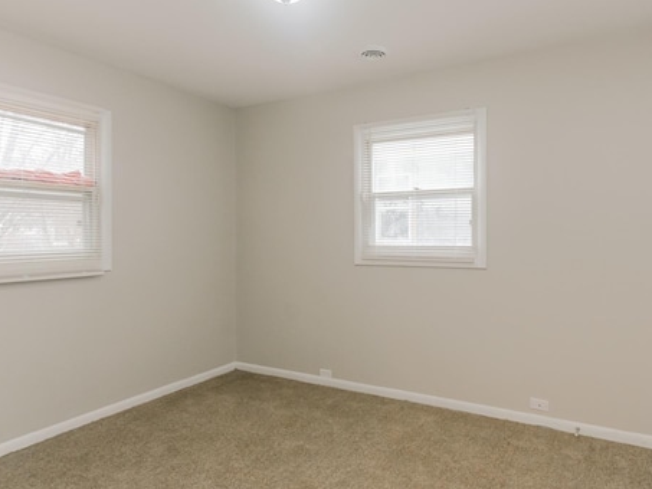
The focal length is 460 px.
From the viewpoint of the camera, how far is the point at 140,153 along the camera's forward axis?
12.2 ft

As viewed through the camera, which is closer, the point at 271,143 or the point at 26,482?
the point at 26,482

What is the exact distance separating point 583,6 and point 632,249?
1444mm

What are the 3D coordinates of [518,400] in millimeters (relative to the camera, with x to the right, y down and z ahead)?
(1339, 1080, 3056)

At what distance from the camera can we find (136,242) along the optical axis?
3.73 meters

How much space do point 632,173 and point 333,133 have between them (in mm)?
2291

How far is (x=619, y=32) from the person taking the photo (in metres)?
2.57

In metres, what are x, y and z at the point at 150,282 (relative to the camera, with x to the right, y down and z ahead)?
(-1.39, 0.30, 3.85)

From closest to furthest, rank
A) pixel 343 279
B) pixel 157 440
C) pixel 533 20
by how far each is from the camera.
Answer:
pixel 533 20
pixel 157 440
pixel 343 279

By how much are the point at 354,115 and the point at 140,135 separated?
66.5 inches

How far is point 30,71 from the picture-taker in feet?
10.1

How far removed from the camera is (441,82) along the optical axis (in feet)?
10.9

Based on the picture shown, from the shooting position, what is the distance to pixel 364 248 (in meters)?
3.78

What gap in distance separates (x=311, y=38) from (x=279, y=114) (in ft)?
4.60

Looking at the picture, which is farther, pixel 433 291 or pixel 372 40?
pixel 433 291

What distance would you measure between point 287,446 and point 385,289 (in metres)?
1.37

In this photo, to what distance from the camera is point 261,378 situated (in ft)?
13.9

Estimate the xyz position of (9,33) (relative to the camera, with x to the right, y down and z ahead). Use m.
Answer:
(-1.90, -1.28, 2.96)

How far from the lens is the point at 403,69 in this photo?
337cm

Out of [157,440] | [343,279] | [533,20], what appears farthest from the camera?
[343,279]

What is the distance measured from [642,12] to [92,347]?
13.5 ft

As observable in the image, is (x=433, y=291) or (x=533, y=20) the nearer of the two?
(x=533, y=20)

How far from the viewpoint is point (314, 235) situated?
159 inches
